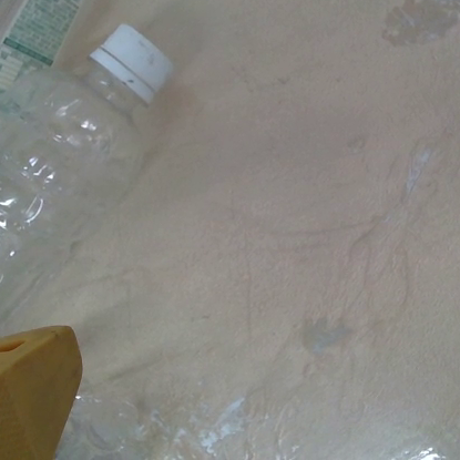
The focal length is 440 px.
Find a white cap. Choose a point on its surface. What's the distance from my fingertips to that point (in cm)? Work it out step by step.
Where the fingertips would meet: at (295, 348), depth ≈ 9.4 cm
White cap: at (129, 55), depth ≈ 18.3 cm
Forward = object depth − fingertip depth = 18.3 − 9.4 = 8.9 cm
Right of the fingertips ≈ -6.9 cm
Down from the fingertips ≈ -9.1 cm
Distance = √(forward² + right² + down²) = √(8.9² + (-6.9)² + (-9.1)²) = 14.5 cm
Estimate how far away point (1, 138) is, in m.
0.172
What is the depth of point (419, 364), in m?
0.199
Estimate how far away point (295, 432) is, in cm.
19.7
